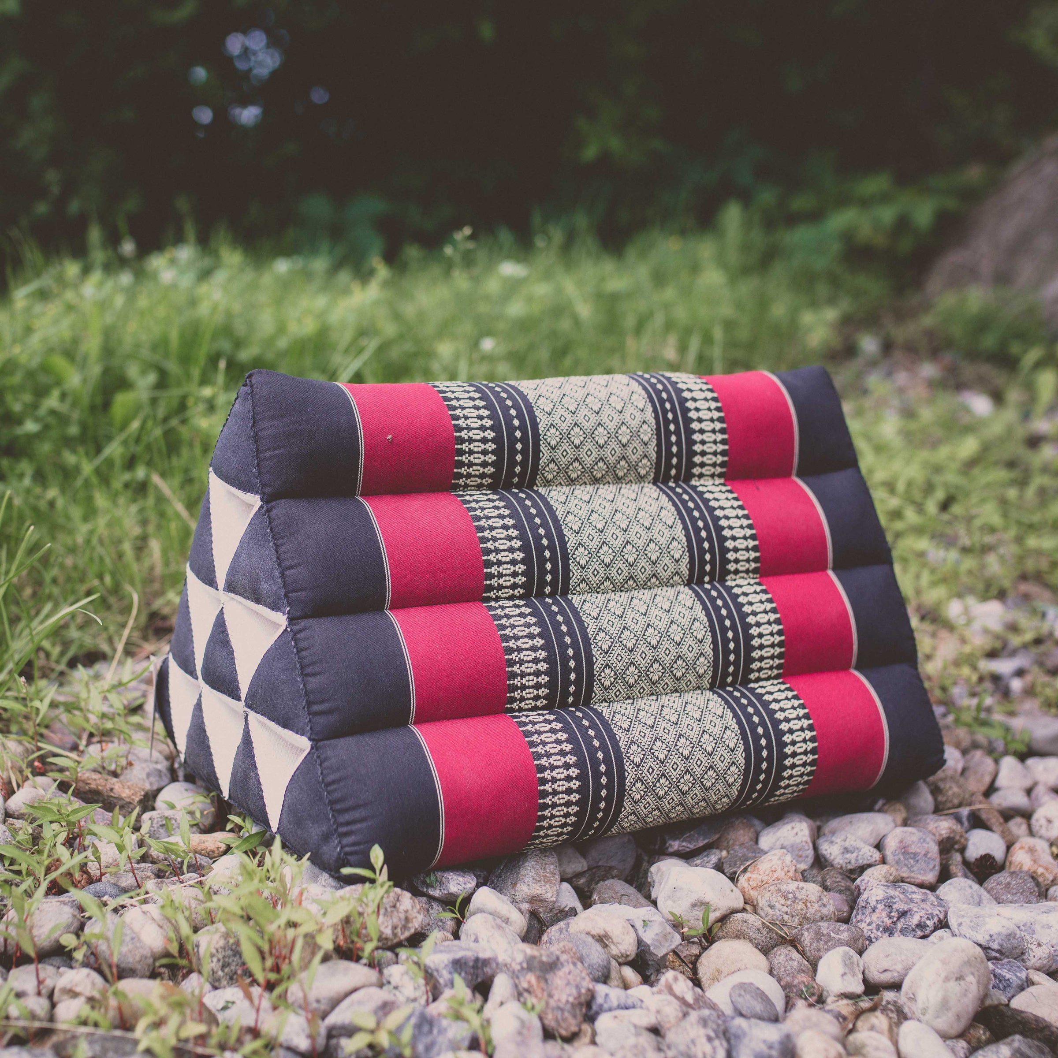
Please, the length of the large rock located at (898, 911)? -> Around 6.5 centimeters.
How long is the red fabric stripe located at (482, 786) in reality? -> Around 9.3 centimeters.
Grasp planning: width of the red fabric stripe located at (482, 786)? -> Around 6.5 centimeters.
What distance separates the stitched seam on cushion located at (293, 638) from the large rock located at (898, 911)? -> Around 45.6 centimeters.
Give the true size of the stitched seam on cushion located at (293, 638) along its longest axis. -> Around 33.5 centimeters.
